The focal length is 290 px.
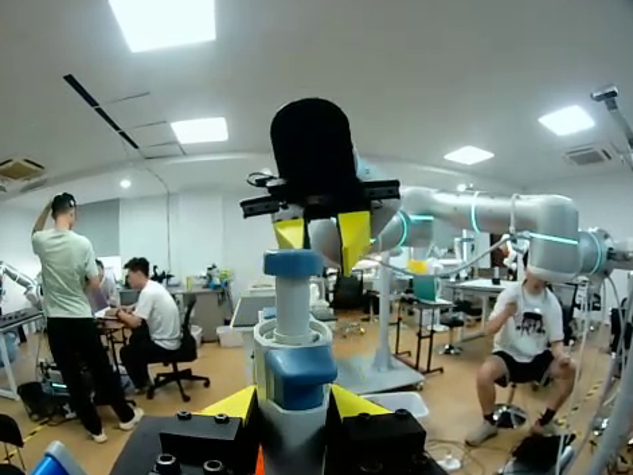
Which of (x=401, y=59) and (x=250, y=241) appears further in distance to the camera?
(x=250, y=241)

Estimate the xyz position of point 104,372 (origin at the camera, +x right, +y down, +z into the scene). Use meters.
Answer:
(-1.361, 0.819, 1.303)

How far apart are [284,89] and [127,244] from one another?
4.27 meters

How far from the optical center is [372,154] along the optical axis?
417.1 cm

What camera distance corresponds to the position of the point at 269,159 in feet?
12.84

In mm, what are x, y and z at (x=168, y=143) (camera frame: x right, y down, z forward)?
(-1755, -1220, 3034)

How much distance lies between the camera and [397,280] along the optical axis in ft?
15.83

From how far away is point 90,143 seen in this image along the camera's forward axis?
2.37 metres

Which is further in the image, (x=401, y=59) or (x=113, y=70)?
(x=401, y=59)

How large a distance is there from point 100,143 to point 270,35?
2.35 m

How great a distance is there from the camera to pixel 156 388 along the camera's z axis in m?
2.02

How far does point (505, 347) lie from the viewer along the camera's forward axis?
147.6cm

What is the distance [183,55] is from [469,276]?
4865mm

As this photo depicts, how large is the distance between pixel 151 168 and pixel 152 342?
2.62 m

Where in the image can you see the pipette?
[296,389]

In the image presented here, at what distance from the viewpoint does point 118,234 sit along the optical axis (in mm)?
4571

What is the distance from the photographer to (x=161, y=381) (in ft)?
6.85

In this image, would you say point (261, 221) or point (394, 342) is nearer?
point (394, 342)
